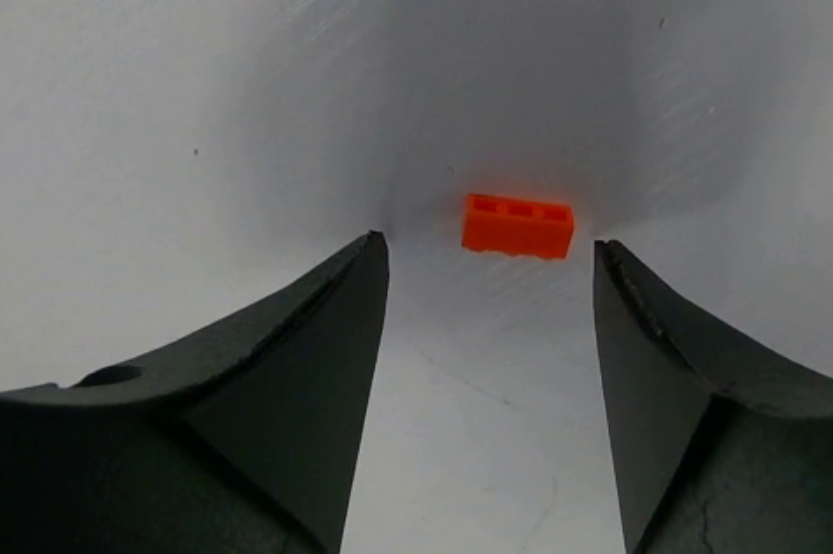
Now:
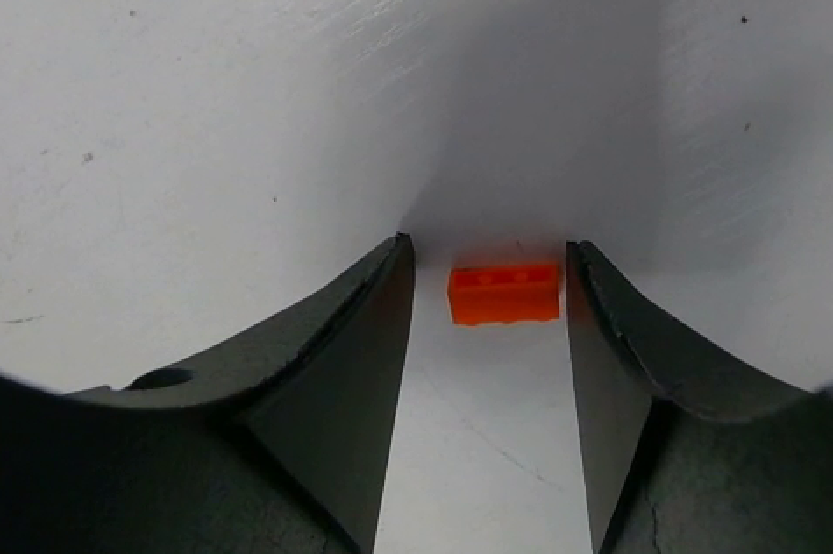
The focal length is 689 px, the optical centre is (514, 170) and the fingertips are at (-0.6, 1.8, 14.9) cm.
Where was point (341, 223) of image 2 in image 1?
[275, 169]
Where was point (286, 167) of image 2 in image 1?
[206, 117]
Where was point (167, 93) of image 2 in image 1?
[65, 53]
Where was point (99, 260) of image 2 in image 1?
[24, 237]
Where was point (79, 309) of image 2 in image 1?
[13, 291]
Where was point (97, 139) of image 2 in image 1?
out of view
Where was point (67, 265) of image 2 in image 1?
out of view
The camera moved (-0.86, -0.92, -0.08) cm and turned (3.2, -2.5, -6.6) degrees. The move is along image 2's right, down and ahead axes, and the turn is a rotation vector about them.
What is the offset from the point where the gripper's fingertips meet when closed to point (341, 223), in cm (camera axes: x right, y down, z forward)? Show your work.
Same point in image 1: (275, 169)
Lens distortion: small
Without the rotation = (275, 169) rotated by (-3.2, 2.5, 6.6) degrees = (308, 182)
Disparity in y = 182 - 223 = -41 px
Pixels from centre = 182 - 170 = 12 px
Depth = (focal length · move down - pixels from centre · move ahead) / disparity = (689 · (-0.92) - 12 · (-0.08)) / (-41) = (-633.88 - (-0.96)) / (-41) = -632.92 / (-41) = 15.4 cm
Right of the camera = (x - centre x) · depth / focal length = (341 - 514) · 15.4 / 689 = -3.9 cm
Down from the camera = (y - centre y) · depth / focal length = (223 - 170) · 15.4 / 689 = 1.2 cm
Offset = (right, down, depth) - fingertips = (-3.9, 1.2, 15.4) - (-0.6, 1.8, 14.9) = (-3.3, -0.6, 0.5) cm
Would the fingertips close on that exact spot? maybe
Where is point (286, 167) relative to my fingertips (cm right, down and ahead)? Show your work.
Same point in image 1: (206, 117)
Lens distortion: small
Without the rotation = (206, 117) rotated by (-3.2, 2.5, 6.6) degrees = (248, 124)
Disparity in y = 124 - 167 = -43 px
Pixels from centre = 124 - 170 = -46 px
Depth = (focal length · move down - pixels from centre · move ahead) / disparity = (689 · (-0.92) - (-46) · (-0.08)) / (-43) = (-633.88 - 3.68) / (-43) = -637.56 / (-43) = 14.8 cm
Right of the camera = (x - centre x) · depth / focal length = (286 - 514) · 14.8 / 689 = -4.9 cm
Down from the camera = (y - centre y) · depth / focal length = (167 - 170) · 14.8 / 689 = -0.1 cm
Offset = (right, down, depth) - fingertips = (-4.9, -0.1, 14.8) - (-0.6, 1.8, 14.9) = (-4.3, -1.9, -0.1) cm
Would the fingertips close on that exact spot? maybe
